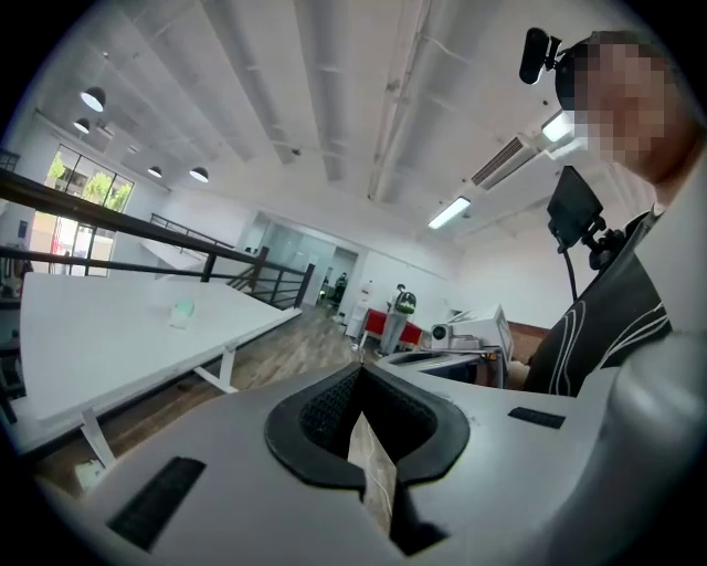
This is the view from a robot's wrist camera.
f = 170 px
Work out how far the point at column 495, row 231 is from the camera's viewpoint. -> 3.15 m
Distance of the point at column 479, row 248 from the lens? -> 3.90 m
From this vantage point, how far off is the point at column 344, row 203? -> 4.42 m
closer one? the point at column 424, row 194 / the point at column 315, row 210 -> The point at column 424, row 194
